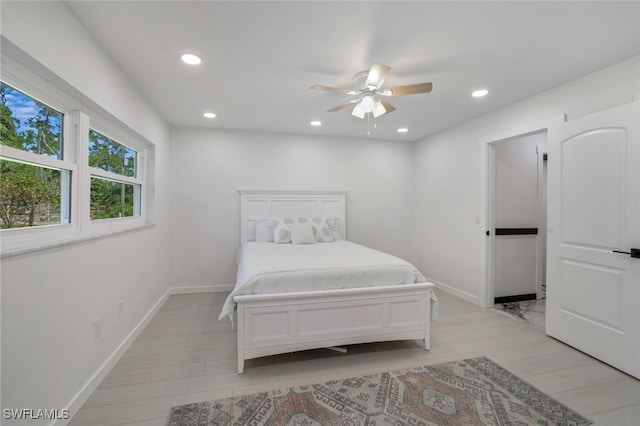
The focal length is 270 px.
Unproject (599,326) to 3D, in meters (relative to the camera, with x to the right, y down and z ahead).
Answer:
(2.30, 0.94, 2.27)

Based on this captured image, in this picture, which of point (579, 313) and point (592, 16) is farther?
point (579, 313)

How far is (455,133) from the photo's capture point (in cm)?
396

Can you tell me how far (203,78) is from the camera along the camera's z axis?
248 cm

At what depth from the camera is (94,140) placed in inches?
85.4

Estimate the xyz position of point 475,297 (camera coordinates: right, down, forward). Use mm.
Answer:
(2025, 1100, 3578)

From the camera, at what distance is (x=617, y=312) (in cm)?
216

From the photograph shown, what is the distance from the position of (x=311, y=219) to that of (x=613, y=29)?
3356 millimetres

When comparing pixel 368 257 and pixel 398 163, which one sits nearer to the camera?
pixel 368 257

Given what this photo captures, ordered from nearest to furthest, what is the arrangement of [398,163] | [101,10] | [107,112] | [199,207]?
[101,10] < [107,112] < [199,207] < [398,163]

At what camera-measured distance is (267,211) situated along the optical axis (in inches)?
165

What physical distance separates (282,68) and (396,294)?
2.13 metres

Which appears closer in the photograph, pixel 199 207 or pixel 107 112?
pixel 107 112

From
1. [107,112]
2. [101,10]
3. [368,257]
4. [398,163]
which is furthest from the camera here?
[398,163]

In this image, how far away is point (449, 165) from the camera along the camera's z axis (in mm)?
4086

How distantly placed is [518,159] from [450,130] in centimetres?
97

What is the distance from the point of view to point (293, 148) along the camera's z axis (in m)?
4.35

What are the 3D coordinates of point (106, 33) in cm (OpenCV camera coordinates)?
(-142, -119, 183)

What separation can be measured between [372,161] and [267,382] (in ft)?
12.0

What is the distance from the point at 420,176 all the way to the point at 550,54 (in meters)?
2.72

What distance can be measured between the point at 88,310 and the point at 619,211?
3.94m

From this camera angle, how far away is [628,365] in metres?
2.07

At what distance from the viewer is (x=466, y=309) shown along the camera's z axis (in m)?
3.39
